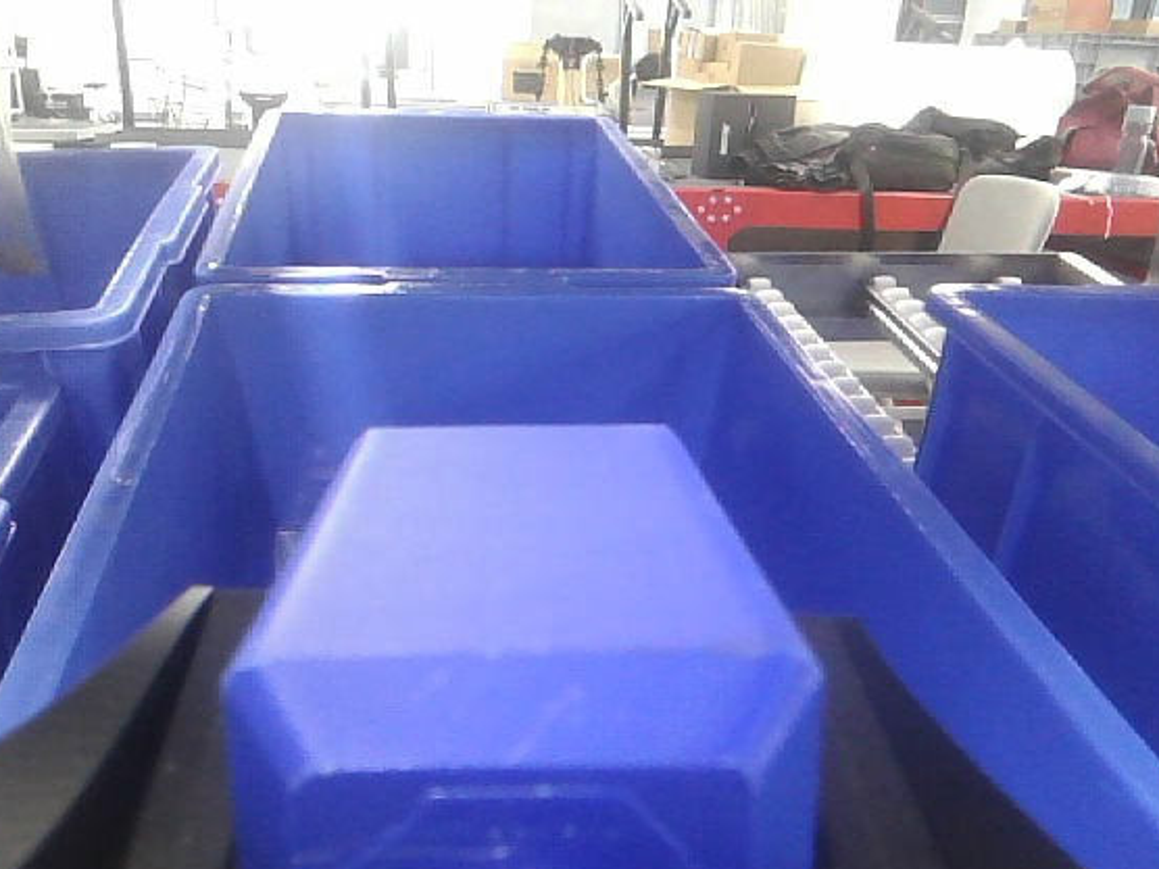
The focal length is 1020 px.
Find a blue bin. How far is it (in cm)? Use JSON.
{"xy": [363, 196], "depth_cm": 105.2}
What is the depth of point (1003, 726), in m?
0.37
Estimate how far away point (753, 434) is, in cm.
60.7
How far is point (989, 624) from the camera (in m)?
0.38
